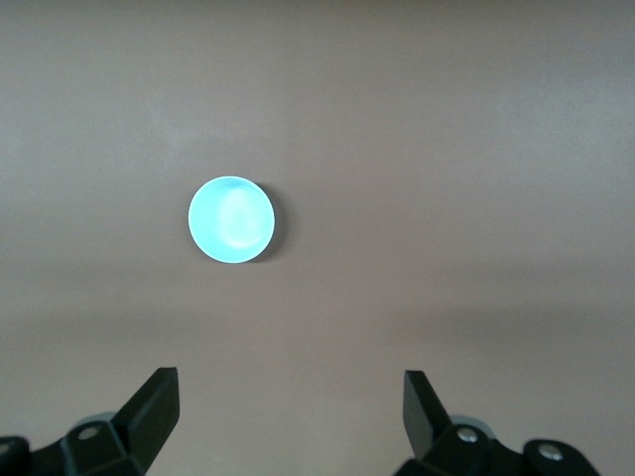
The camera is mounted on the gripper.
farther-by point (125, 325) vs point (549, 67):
0.09 meters.
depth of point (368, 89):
0.53 meters.
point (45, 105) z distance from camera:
0.56 meters.
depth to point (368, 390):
0.58 meters.
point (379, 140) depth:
0.54 meters.
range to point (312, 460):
0.60 meters.
